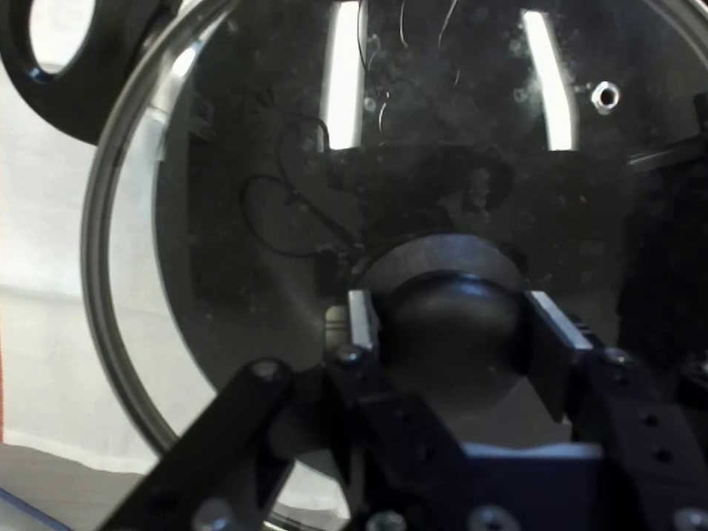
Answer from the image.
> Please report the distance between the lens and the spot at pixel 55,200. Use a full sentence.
From the viewpoint of this photo, the spot at pixel 55,200 is 36.0 cm away.
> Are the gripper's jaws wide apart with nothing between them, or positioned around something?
They are positioned around a rounded black knob.
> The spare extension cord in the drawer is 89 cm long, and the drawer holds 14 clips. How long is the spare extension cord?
The spare extension cord is 89 cm long.
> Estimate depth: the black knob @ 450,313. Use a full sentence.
From the lens, the black knob @ 450,313 is about 15.0 cm away.
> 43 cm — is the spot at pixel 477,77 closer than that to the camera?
yes
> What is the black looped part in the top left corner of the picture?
It looks like a pot or pan handle with a hole in it.
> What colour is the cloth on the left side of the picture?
White
